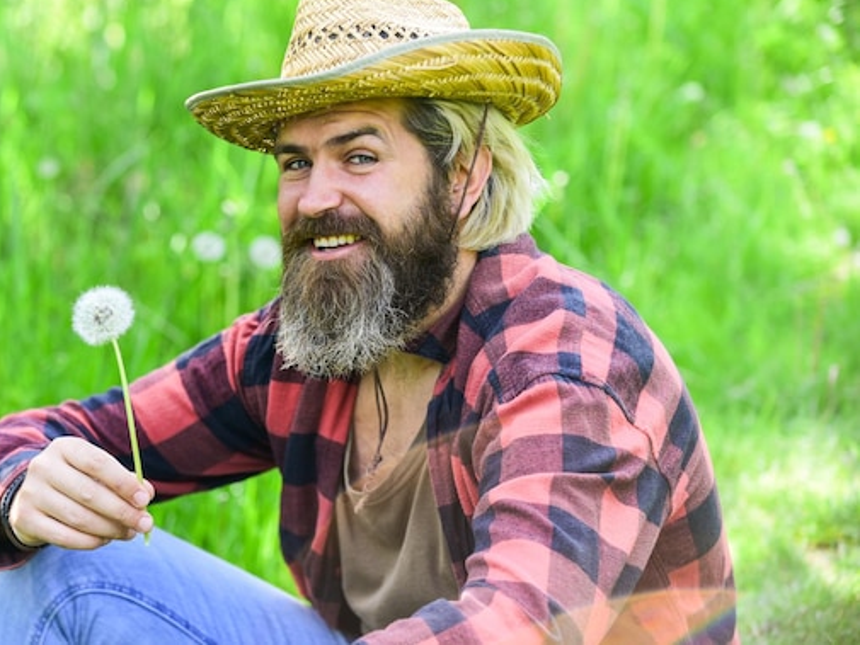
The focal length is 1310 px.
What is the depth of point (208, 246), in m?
4.012
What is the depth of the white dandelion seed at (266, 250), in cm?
388.5
